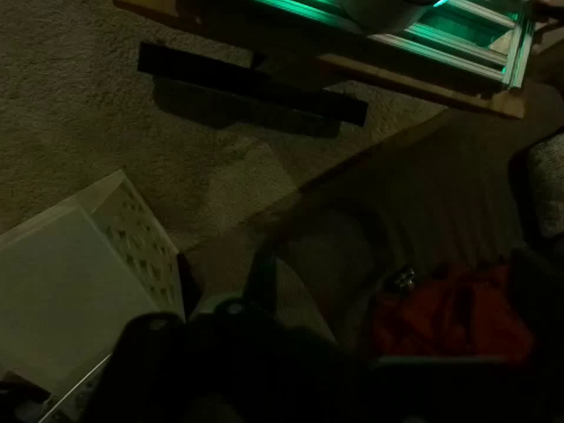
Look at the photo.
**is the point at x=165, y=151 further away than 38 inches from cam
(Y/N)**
Y

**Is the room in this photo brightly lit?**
No, it's very dim.

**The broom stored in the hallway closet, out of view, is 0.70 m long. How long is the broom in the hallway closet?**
The broom is 0.70 m long.

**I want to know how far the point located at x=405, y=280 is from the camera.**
39.1 inches

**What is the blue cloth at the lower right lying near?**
The cloth there is red, not blue.

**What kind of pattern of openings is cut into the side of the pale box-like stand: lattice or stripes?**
Lattice

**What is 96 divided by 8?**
It's 12.

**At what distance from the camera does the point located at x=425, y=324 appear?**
37.2 inches

